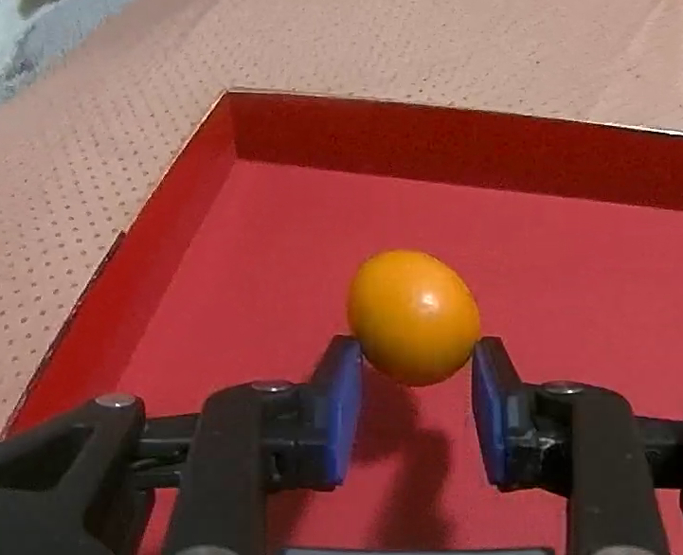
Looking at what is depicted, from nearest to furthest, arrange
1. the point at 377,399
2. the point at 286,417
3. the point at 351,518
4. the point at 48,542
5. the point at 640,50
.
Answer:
1. the point at 48,542
2. the point at 286,417
3. the point at 351,518
4. the point at 377,399
5. the point at 640,50

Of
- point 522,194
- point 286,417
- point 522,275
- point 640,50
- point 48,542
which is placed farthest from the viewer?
point 640,50

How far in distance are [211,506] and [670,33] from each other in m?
0.36

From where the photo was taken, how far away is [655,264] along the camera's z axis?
232mm

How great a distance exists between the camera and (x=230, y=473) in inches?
3.31

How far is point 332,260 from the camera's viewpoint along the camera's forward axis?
24.6 centimetres

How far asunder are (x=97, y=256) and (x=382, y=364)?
13.9 cm

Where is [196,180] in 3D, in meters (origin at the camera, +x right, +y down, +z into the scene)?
(-0.054, -0.035, 0.256)

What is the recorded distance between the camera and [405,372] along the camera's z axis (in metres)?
0.16

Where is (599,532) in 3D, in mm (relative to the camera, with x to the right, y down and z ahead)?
(26, 27, 67)

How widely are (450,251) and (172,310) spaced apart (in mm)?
97

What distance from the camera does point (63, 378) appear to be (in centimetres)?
18.3

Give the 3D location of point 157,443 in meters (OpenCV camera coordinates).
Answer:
(-0.027, 0.025, 0.100)

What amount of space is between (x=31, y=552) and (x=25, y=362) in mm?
176

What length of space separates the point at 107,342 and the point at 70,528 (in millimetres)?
141

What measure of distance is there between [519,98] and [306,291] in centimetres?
14.0

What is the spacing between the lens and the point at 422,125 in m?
0.25

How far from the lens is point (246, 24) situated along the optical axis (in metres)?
0.36

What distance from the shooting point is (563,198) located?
25.6 cm

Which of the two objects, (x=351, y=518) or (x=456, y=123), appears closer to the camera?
(x=351, y=518)

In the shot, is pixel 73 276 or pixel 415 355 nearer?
pixel 415 355

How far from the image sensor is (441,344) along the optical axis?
6.08 inches

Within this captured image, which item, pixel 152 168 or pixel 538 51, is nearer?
pixel 152 168
